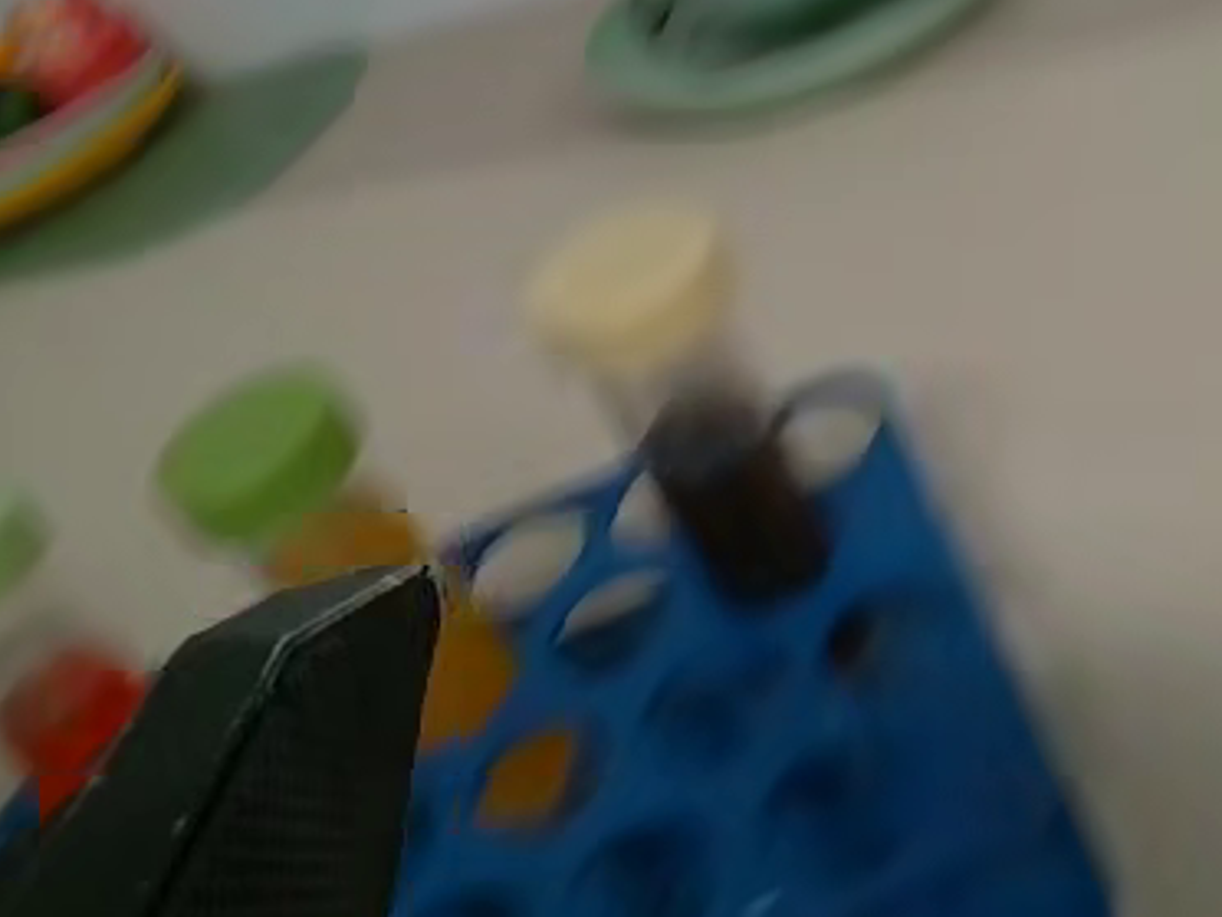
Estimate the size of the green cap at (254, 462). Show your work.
Real span ≈ 3.1 cm
Endpoints: (185, 514), (343, 396)
Apparent span = √((343 - 185)² + (514 - 396)²) = 197 px
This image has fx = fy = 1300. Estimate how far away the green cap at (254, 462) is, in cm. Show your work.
Distance from the camera = focal length · real span / apparent span = 1300 · 3.1 / 197 = 20.5 cm
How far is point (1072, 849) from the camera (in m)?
0.201
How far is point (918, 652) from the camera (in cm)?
22.5
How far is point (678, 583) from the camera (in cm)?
25.4
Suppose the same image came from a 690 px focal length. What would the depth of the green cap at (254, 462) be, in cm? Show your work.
Distance from the camera = focal length · real span / apparent span = 690 · 3.1 / 197 = 10.9 cm
